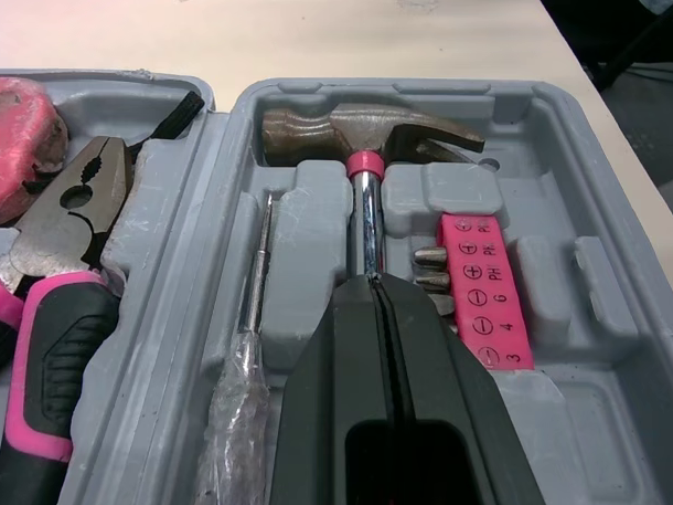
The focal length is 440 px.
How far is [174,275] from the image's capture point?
109 millimetres

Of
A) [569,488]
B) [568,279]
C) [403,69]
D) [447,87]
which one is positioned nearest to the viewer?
[569,488]

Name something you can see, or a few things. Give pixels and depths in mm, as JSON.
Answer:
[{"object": "pink bit holder", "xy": [482, 284], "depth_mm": 105}, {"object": "hammer", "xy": [364, 130], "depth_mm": 143}, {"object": "pliers", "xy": [70, 202], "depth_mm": 127}, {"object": "thin driver", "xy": [249, 351], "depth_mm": 100}]

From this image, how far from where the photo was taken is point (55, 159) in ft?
0.500

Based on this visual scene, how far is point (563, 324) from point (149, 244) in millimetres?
105

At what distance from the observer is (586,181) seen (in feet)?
0.411

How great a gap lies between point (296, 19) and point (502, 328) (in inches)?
7.32

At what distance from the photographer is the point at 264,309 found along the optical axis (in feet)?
0.343

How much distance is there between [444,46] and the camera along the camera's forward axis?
19.6 cm

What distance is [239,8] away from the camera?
0.727 ft

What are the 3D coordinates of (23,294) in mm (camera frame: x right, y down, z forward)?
(-81, 11, 112)

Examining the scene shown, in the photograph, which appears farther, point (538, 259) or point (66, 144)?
point (66, 144)

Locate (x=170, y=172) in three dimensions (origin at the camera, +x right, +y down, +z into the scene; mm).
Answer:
(-50, -24, 130)

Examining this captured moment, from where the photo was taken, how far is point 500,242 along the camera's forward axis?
11.3 centimetres

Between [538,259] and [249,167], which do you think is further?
[249,167]

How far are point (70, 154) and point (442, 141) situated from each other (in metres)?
0.134

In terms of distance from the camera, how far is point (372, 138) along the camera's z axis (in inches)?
5.54

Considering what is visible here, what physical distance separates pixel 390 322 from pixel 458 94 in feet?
0.353
